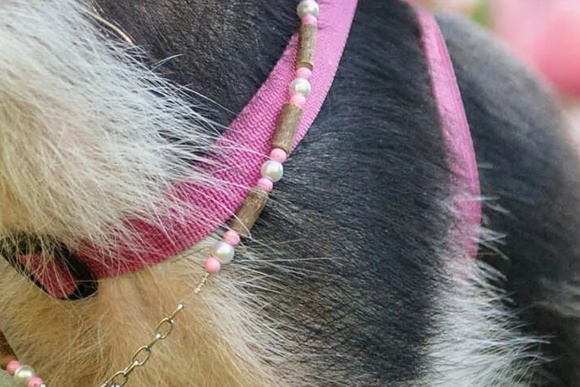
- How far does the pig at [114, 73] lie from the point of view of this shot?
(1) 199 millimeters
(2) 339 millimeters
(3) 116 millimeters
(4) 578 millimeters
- 4
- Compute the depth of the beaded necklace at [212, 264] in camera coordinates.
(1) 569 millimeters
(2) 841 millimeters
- 1
